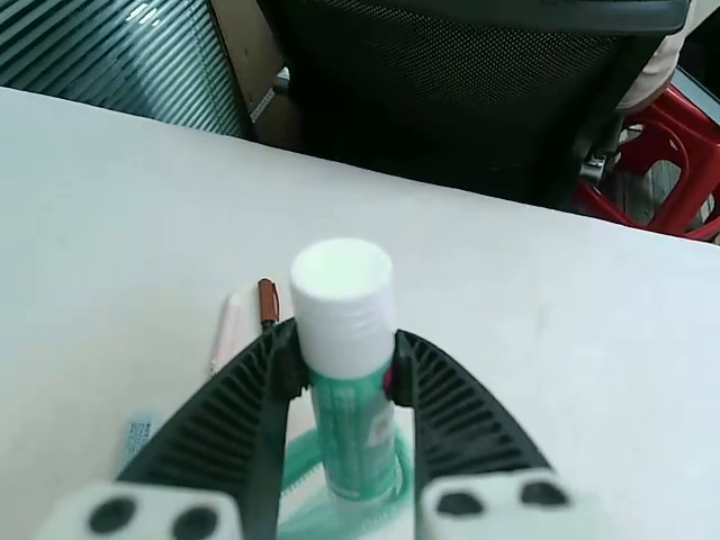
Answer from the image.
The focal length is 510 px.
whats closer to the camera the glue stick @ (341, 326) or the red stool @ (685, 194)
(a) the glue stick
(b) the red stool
(a) the glue stick
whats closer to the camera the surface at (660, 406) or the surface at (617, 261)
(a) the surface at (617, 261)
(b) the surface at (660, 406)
(b) the surface at (660, 406)
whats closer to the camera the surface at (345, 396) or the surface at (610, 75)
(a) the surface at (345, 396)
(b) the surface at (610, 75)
(a) the surface at (345, 396)
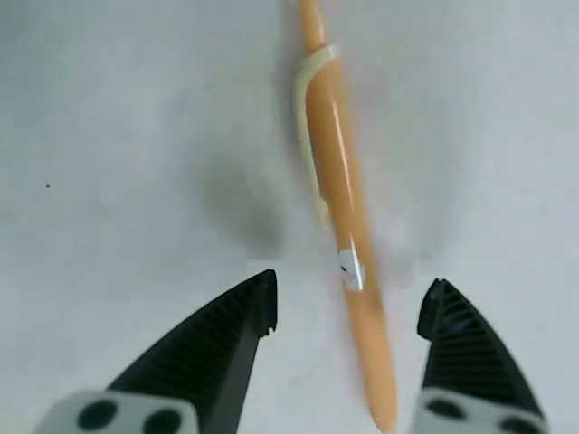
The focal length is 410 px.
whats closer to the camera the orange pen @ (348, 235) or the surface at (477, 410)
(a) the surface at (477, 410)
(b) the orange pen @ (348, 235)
(a) the surface at (477, 410)
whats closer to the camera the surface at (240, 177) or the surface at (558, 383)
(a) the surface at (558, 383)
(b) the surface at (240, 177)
(b) the surface at (240, 177)
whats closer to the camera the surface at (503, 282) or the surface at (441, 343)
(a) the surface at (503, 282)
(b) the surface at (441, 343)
(b) the surface at (441, 343)
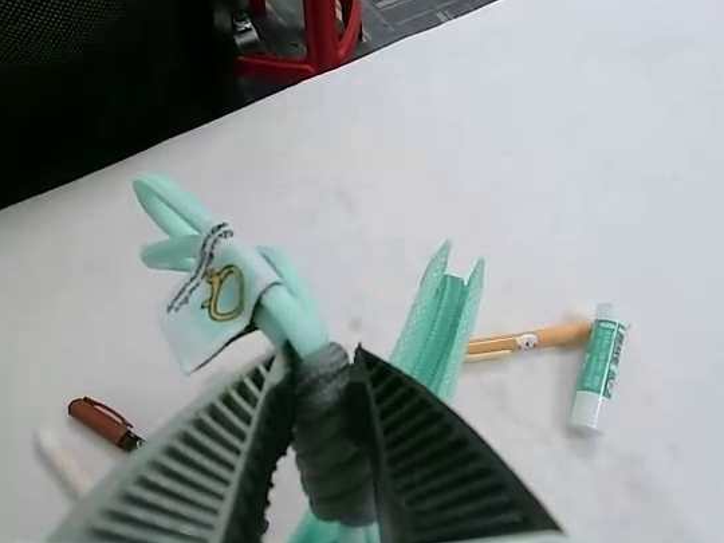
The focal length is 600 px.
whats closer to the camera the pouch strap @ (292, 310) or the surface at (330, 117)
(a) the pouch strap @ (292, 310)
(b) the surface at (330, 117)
(a) the pouch strap @ (292, 310)
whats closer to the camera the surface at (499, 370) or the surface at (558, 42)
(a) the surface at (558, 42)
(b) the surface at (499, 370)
(b) the surface at (499, 370)
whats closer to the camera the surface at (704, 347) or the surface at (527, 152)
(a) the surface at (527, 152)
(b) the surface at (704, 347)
(b) the surface at (704, 347)
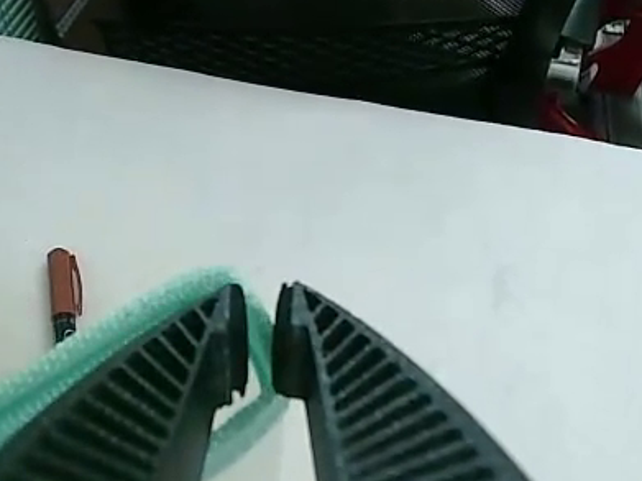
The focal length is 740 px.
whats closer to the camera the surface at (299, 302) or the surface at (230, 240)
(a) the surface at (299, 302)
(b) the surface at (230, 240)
(a) the surface at (299, 302)
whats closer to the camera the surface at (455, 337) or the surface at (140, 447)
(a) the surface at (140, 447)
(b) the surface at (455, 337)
(a) the surface at (140, 447)
